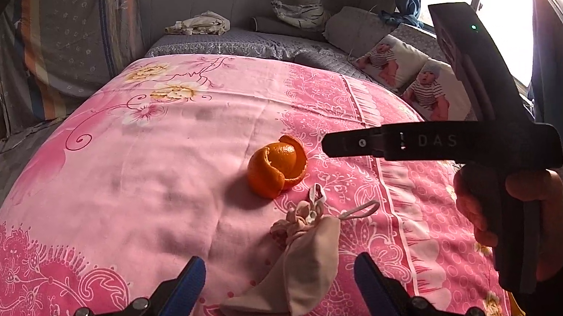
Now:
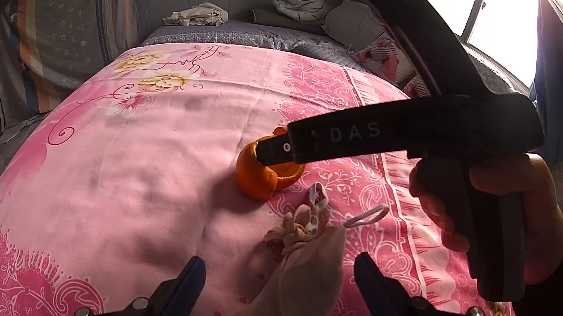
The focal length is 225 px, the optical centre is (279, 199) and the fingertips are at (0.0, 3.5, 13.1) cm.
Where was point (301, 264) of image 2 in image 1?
[301, 248]
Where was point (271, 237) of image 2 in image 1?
[276, 228]
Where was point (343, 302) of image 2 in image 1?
[339, 286]
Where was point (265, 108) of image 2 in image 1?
[269, 117]
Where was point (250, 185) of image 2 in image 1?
[261, 185]
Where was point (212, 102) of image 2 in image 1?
[221, 113]
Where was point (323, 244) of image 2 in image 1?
[319, 233]
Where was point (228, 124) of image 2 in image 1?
[236, 133]
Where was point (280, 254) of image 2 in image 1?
[284, 244]
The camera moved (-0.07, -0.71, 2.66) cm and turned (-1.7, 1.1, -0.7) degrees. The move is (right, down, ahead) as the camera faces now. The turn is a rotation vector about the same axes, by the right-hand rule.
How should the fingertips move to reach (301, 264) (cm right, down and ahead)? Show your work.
In image 1: (301, 248)
Lens distortion: small
Corrected for the turn = (301, 248) rotated by (1.7, -1.1, 0.7) degrees = (296, 241)
Shift in y = 241 - 264 = -23 px
Pixels from centre = 241 - 199 = 42 px
Depth = (focal length · move down - pixels from centre · move ahead) / shift = (225 · (-0.71) - 42 · 2.66) / (-23) = (-159.75 - 111.72) / (-23) = -271.47 / (-23) = 11.8 cm
Right of the camera = (x - centre x) · depth / focal length = (301 - 279) · 11.8 / 225 = 1.2 cm
Down from the camera = (y - centre y) · depth / focal length = (264 - 199) · 11.8 / 225 = 3.4 cm
From the fingertips = (right, down, depth) - fingertips = (1.2, 3.4, 11.8) - (0.0, 3.5, 13.1) = (1.2, -0.1, -1.3) cm
If I closed now, would that point be between the fingertips? yes
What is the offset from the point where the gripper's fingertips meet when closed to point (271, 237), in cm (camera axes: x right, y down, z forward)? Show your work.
In image 1: (276, 228)
Lens distortion: small
Corrected for the turn = (276, 228) rotated by (1.7, -1.1, 0.7) degrees = (271, 221)
Shift in y = 221 - 237 = -16 px
Pixels from centre = 221 - 199 = 22 px
Depth = (focal length · move down - pixels from centre · move ahead) / shift = (225 · (-0.71) - 22 · 2.66) / (-16) = (-159.75 - 58.52) / (-16) = -218.27 / (-16) = 13.6 cm
Right of the camera = (x - centre x) · depth / focal length = (271 - 279) · 13.6 / 225 = -0.5 cm
Down from the camera = (y - centre y) · depth / focal length = (237 - 199) · 13.6 / 225 = 2.3 cm
From the fingertips = (right, down, depth) - fingertips = (-0.5, 2.3, 13.6) - (0.0, 3.5, 13.1) = (-0.5, -1.2, 0.5) cm
If I closed now, would that point be between the fingertips? maybe
